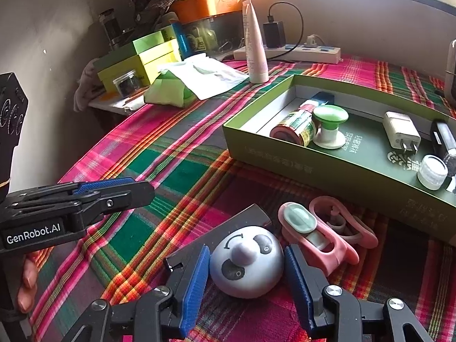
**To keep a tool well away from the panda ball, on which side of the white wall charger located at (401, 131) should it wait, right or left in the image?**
right

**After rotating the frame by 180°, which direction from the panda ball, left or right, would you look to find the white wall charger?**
left

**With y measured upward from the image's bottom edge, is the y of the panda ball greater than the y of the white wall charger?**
no

